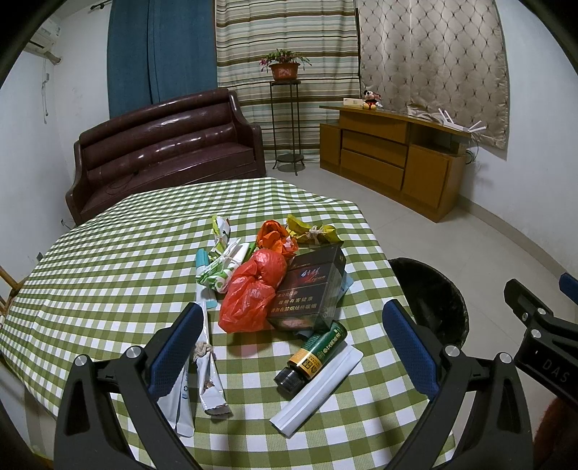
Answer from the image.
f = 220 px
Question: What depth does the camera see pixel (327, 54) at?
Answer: about 147.1 cm

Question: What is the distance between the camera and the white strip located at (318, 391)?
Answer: about 12.0 cm

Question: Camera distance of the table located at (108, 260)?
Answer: about 25.1 cm

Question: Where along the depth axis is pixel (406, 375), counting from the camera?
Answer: about 12.5 cm

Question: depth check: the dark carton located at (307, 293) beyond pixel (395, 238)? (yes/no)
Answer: no

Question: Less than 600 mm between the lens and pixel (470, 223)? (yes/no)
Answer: no

